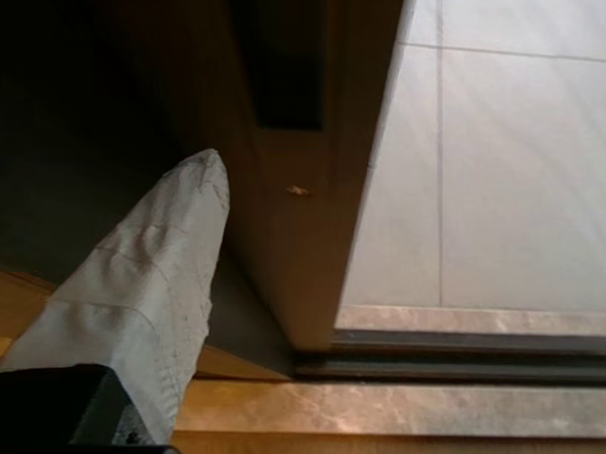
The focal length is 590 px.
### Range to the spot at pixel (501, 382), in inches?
43.3 in

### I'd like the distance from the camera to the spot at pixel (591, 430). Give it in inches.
41.4 in

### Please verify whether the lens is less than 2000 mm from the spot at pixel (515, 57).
yes

